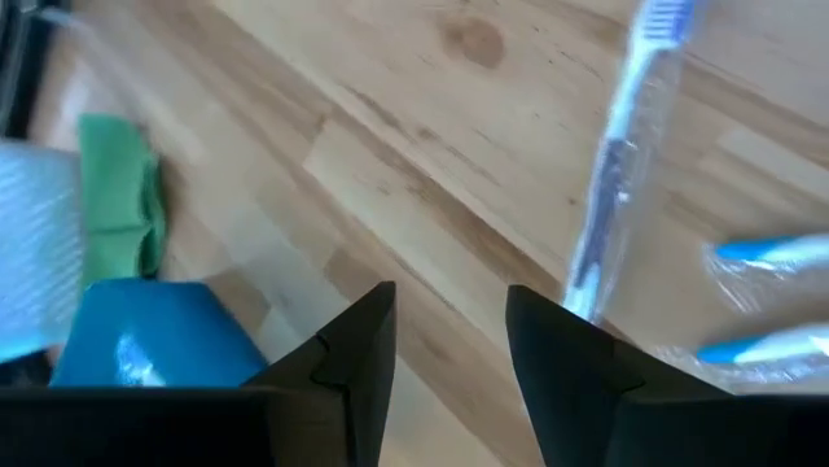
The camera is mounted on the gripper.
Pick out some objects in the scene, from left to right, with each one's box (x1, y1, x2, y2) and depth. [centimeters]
green cloth: [78, 114, 166, 288], 33.7 cm
clear plastic package: [563, 0, 699, 323], 16.9 cm

